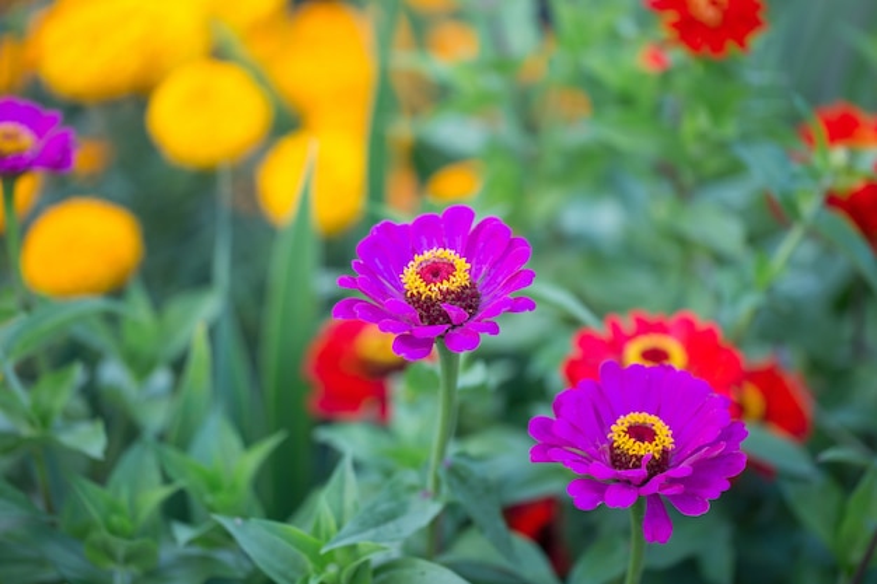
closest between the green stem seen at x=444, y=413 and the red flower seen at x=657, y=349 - The green stem.
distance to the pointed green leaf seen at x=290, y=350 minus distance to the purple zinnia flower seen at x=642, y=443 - 26.3 cm.
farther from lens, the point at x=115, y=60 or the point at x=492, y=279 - The point at x=115, y=60.
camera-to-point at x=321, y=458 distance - 84.0 cm.
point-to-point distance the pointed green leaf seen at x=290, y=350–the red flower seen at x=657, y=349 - 21.5 cm.
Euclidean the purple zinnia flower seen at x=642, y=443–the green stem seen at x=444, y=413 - 6.5 cm.
